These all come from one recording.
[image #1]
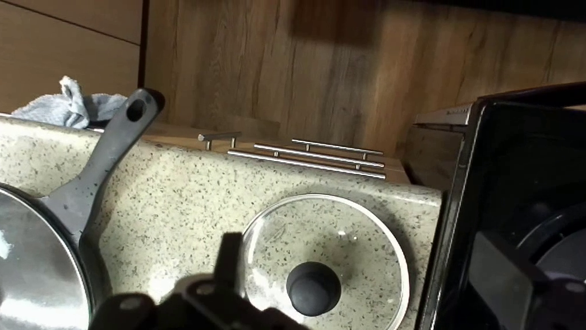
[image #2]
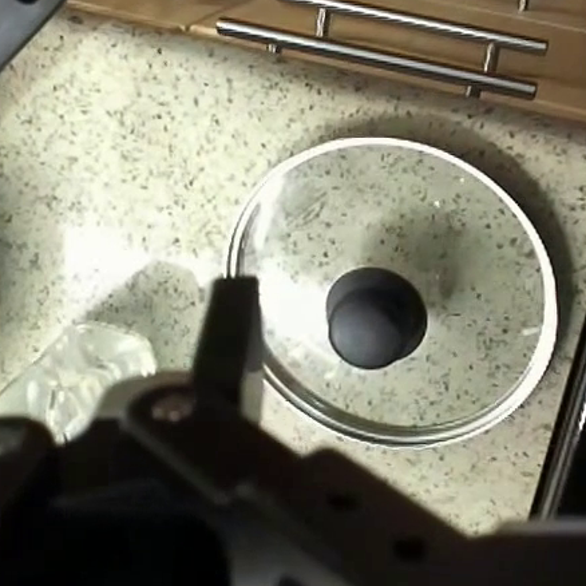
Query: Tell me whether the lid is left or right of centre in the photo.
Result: Right.
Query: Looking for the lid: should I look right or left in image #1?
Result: Left.
